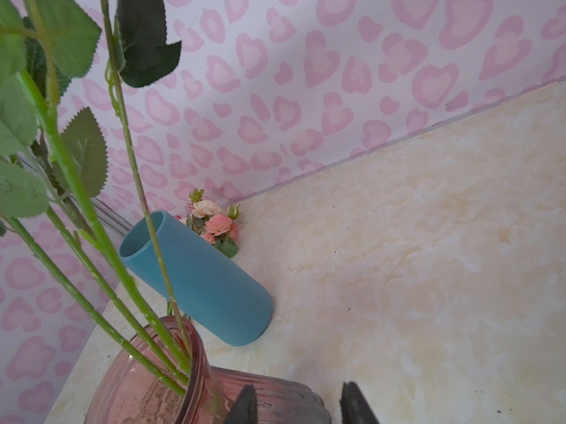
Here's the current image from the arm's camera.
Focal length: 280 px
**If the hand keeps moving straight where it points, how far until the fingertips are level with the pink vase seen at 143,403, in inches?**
3 in.

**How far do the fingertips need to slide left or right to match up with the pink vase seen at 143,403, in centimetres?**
Left: 11 cm.

